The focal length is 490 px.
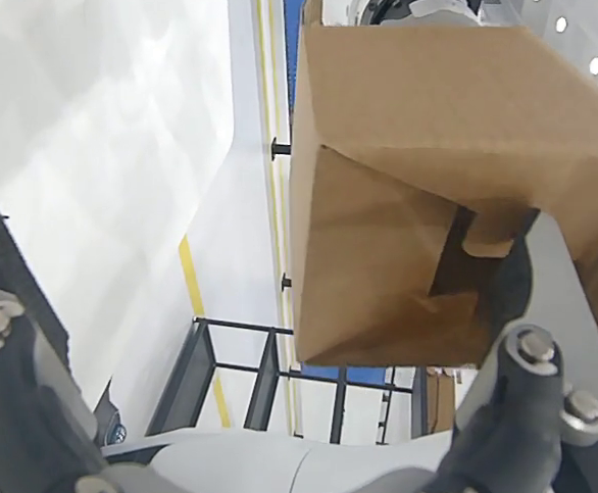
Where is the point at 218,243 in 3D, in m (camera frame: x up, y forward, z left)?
(0.017, 2.618, 0.429)

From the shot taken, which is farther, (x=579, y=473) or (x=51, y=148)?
(x=51, y=148)

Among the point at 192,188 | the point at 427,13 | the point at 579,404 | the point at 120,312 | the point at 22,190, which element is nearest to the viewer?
the point at 579,404

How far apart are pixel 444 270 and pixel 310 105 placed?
0.057 metres

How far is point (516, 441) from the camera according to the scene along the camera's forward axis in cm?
7.3

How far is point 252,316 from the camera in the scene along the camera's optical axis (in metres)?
3.447

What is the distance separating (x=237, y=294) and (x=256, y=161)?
87.8 cm

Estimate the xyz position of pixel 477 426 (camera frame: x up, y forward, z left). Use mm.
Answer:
(-28, 80, -28)

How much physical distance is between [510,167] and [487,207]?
0.46 inches

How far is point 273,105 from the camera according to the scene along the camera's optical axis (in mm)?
3348

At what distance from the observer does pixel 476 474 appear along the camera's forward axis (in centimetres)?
6.9

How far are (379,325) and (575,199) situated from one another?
6.2 cm

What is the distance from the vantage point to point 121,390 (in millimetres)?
1762

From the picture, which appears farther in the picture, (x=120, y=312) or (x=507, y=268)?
(x=120, y=312)

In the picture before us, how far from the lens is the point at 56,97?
306mm

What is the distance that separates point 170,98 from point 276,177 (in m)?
3.192

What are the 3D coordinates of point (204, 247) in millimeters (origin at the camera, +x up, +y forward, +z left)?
(-4, 2407, 465)

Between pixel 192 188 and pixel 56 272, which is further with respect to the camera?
pixel 192 188

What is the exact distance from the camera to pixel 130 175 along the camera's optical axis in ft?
1.404

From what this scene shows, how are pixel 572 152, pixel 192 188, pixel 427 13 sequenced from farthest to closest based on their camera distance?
1. pixel 192 188
2. pixel 427 13
3. pixel 572 152

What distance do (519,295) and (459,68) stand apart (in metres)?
0.068

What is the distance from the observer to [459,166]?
0.108 m

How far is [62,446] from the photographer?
0.066m
